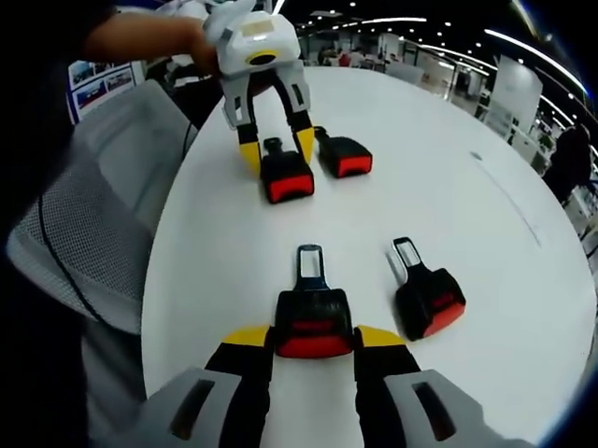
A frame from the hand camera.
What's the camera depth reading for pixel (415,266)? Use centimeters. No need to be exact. Maybe 15 cm.
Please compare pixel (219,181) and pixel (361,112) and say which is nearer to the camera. Pretty sure it's pixel (219,181).
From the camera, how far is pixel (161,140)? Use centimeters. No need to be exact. Depth: 27 cm.
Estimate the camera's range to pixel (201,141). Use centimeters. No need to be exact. Depth: 34 cm.
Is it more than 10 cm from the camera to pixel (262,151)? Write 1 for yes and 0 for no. 1
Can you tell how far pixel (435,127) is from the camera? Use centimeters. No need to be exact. Depth: 39 cm.
